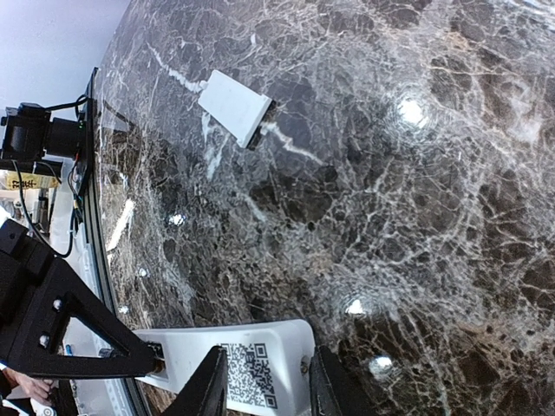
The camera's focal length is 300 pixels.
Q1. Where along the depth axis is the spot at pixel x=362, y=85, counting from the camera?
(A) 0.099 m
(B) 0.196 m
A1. (A) 0.099 m

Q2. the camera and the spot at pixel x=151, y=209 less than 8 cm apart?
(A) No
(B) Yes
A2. (A) No

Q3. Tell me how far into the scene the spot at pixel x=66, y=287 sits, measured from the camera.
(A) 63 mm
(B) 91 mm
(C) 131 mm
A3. (C) 131 mm

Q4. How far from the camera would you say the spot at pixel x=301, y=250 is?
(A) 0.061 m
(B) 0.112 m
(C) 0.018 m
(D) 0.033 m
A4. (B) 0.112 m

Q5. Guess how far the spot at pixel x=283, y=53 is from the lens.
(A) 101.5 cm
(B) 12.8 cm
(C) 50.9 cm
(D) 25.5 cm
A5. (B) 12.8 cm

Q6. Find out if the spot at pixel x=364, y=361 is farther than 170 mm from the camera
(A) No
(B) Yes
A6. (A) No

